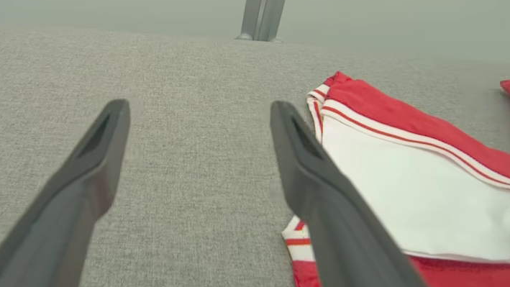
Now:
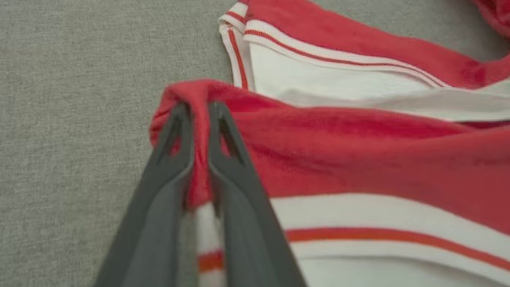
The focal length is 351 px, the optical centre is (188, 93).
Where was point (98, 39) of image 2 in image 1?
[221, 96]
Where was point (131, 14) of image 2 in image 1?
[241, 83]
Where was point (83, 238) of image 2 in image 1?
[219, 205]
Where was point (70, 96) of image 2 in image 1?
[205, 126]
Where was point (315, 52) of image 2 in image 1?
[375, 121]
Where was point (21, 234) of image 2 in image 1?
[181, 197]
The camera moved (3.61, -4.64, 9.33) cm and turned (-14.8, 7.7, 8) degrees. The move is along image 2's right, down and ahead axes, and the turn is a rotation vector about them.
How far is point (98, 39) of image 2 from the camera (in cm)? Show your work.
Same point in image 1: (221, 96)
Lens distortion: small
Without the rotation = (221, 96) rotated by (14.8, -7.7, -8) degrees = (168, 2)
Shift in x = 168 - 98 = 70 px
Pixels from centre = 168 - 188 = -20 px
Depth = (focal length · move right - pixels from centre · move ahead) / shift = (351 · 3.61 - (-20) · 9.33) / 70 = (1267.11 - (-186.6)) / 70 = 1453.71 / 70 = 20.8 cm
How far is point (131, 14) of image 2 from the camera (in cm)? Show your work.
Same point in image 1: (241, 83)
Lens distortion: small
Without the rotation = (241, 83) rotated by (14.8, -7.7, -8) degrees = (186, -14)
Shift in x = 186 - 131 = 55 px
Pixels from centre = 186 - 188 = -2 px
Depth = (focal length · move right - pixels from centre · move ahead) / shift = (351 · 3.61 - (-2) · 9.33) / 55 = (1267.11 - (-18.66)) / 55 = 1285.77 / 55 = 23.4 cm
